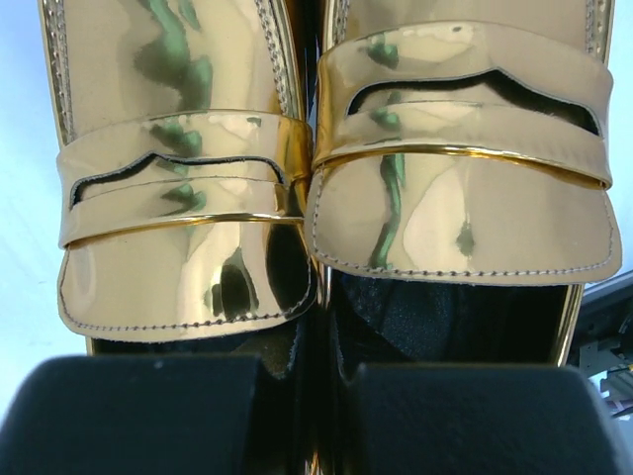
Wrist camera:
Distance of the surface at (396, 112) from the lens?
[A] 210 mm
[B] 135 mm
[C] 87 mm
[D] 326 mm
C
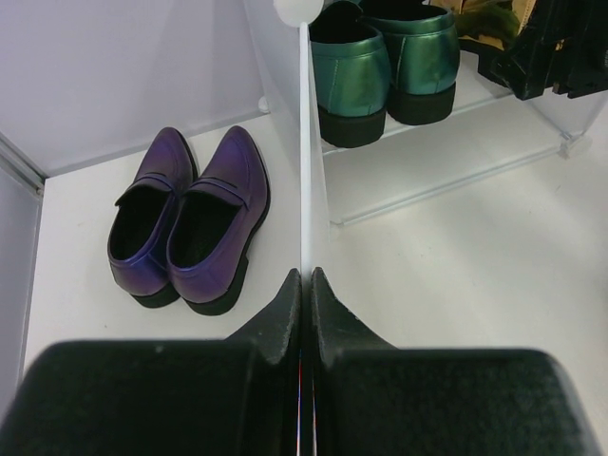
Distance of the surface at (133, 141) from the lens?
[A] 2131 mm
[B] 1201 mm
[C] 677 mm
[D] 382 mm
C
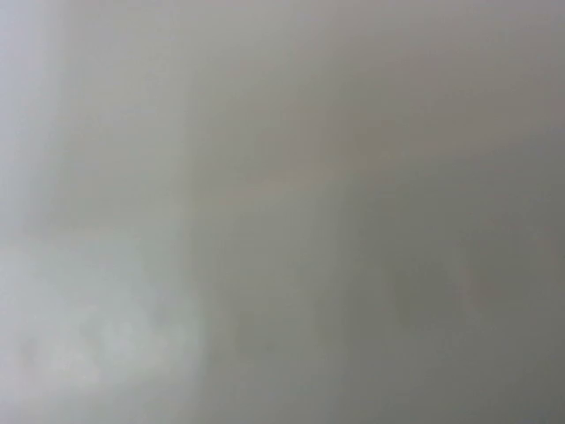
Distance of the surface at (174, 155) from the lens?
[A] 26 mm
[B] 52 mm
B
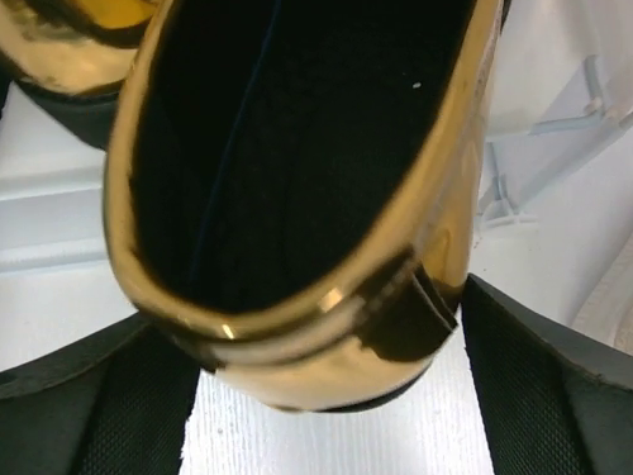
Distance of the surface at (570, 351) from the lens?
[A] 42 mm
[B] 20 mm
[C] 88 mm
C
